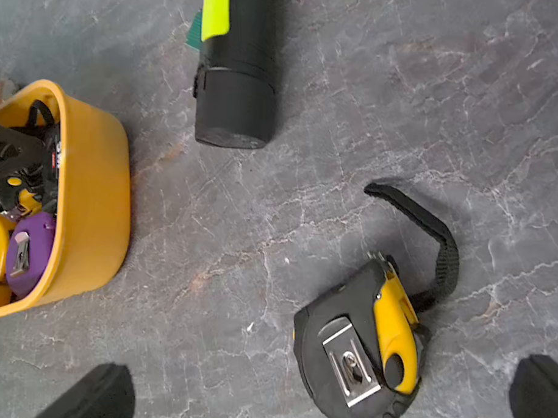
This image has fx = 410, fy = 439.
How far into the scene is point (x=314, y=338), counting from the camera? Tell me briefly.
I'd say 20.9 centimetres.
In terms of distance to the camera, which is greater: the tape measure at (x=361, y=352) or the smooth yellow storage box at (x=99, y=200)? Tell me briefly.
My answer is the smooth yellow storage box.
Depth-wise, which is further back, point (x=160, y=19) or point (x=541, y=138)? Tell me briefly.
That's point (x=160, y=19).
